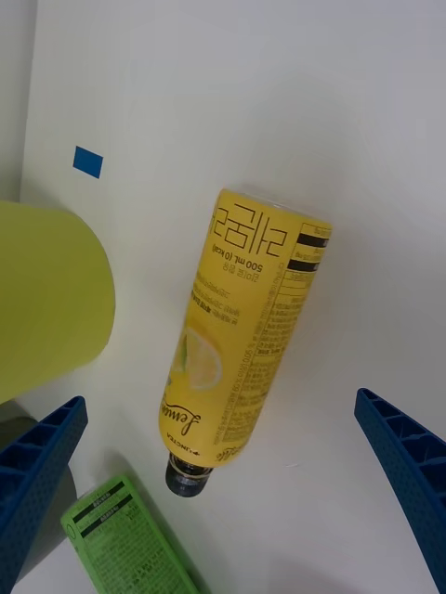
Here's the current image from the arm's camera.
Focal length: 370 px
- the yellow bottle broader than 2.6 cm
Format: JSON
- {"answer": true}
